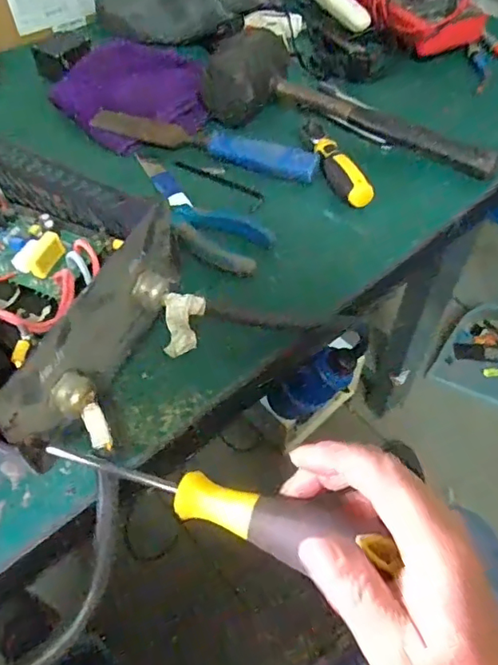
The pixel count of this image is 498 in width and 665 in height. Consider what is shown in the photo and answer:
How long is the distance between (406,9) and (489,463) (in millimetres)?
1099

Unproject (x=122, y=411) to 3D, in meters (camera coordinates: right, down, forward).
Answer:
(-0.085, 0.053, 0.359)

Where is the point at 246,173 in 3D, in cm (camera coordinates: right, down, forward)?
(-0.3, -14.9, 50.0)

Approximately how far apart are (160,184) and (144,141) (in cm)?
5.9

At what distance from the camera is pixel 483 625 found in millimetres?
211

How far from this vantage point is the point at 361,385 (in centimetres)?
123.7

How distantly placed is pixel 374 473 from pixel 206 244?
274 millimetres

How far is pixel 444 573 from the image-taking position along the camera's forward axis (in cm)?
20.7

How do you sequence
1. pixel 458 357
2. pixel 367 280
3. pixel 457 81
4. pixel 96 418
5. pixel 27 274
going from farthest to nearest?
1. pixel 458 357
2. pixel 457 81
3. pixel 367 280
4. pixel 27 274
5. pixel 96 418

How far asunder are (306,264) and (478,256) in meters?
1.447

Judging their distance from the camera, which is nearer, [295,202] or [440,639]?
[440,639]

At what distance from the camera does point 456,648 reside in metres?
0.201

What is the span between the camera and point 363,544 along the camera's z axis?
0.757 feet

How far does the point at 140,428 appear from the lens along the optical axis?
35.7 cm

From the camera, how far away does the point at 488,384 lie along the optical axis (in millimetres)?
1311

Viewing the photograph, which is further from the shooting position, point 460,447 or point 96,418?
point 460,447

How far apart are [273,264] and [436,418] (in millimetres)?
1072

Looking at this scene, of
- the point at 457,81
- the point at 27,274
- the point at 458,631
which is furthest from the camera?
the point at 457,81

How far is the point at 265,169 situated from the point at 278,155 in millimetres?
18

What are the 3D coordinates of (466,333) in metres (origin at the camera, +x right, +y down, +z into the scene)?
(0.561, 0.003, 1.374)

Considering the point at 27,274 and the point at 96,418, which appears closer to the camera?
the point at 96,418

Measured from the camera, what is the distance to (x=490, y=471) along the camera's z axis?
134.1 centimetres

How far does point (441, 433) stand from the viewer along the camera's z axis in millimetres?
1359
